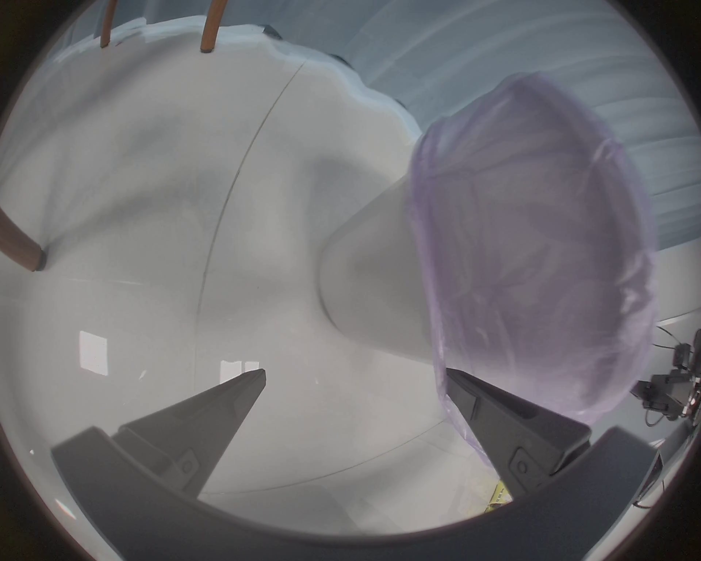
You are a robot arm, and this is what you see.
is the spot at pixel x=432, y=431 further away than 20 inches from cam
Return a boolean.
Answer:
False
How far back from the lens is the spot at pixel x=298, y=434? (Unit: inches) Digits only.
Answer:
6.8
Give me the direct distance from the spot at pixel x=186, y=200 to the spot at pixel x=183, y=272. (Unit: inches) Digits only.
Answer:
2.9
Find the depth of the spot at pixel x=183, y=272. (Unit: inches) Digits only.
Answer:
5.2
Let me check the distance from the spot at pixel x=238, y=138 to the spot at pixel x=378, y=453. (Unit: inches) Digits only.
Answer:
19.2
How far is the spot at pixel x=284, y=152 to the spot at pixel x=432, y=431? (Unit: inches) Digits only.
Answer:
22.6
